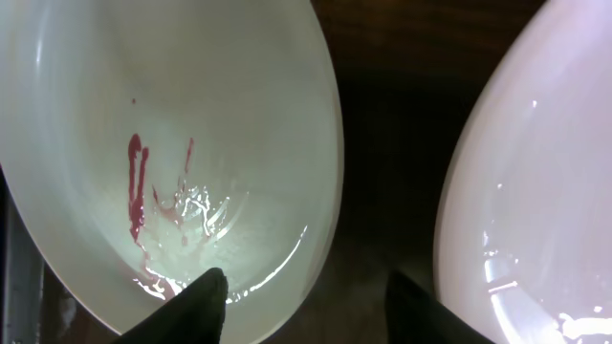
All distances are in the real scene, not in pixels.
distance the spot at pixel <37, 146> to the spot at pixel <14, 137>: 1.0 cm.
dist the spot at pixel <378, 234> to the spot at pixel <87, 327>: 19.2 cm.
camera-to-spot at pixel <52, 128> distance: 16.1 cm.
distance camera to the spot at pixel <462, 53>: 10.4 cm.
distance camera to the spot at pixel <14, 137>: 15.8 cm.
